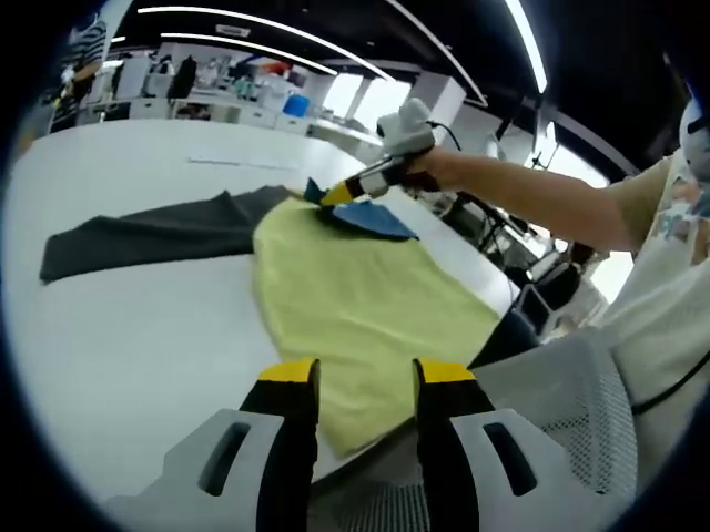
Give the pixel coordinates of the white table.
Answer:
[122,321]

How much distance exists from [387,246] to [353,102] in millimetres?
6014

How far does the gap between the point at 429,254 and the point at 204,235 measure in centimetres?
38.2

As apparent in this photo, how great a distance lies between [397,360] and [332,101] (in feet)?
21.461

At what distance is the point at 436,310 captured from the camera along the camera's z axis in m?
0.318

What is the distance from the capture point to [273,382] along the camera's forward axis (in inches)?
3.19

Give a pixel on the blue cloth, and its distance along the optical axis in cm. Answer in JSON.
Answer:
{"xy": [372, 218], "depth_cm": 47.2}

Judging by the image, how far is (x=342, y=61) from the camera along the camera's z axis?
4511 millimetres

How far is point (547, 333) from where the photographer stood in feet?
4.157

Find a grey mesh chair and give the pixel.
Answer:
[555, 410]

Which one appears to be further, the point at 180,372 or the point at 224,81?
the point at 224,81

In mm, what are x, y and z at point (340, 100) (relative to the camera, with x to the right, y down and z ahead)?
(-636, -4168, 5057)

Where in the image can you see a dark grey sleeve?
(144, 233)

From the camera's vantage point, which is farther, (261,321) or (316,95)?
(316,95)

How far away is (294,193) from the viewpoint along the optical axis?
16.57 inches

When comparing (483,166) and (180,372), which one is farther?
(483,166)

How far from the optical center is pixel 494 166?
0.252 meters

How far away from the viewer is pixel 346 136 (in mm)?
2885

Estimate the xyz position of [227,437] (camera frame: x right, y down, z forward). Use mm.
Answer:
(-41, 53, 47)

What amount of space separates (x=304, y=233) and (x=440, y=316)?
8.94 inches

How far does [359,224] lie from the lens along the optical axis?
423mm
